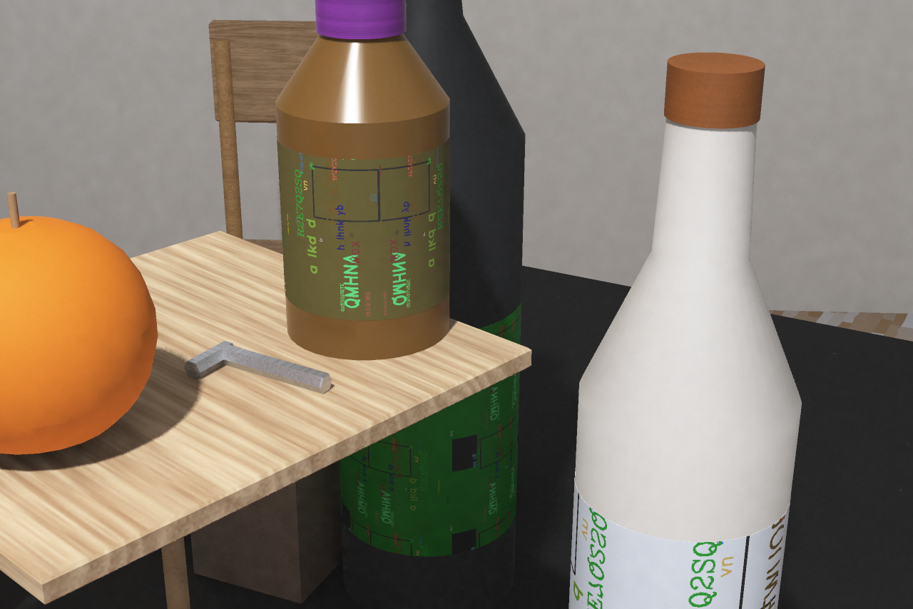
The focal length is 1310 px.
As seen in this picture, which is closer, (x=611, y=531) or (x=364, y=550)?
(x=611, y=531)

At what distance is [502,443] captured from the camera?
2.008 ft

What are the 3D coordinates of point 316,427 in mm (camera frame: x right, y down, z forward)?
(-44, 38, 405)

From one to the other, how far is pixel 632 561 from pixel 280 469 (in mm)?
131

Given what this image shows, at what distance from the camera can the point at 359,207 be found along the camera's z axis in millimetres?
428

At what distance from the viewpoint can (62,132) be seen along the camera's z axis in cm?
313.0

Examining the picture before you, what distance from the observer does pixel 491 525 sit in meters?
0.62

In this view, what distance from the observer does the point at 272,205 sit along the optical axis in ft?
10.41

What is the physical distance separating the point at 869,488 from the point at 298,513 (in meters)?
0.34

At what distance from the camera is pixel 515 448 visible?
629 mm

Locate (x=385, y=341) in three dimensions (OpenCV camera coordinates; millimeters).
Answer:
(-24, 13, 448)

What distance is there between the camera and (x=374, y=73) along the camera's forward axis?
1.381 feet

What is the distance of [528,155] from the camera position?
10.142 ft

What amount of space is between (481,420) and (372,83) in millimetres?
219

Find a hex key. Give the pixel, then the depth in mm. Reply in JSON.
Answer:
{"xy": [257, 366], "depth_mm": 436}

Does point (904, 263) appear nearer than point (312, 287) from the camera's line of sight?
No

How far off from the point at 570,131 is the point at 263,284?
260.3 centimetres

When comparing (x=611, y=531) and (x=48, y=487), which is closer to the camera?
(x=48, y=487)
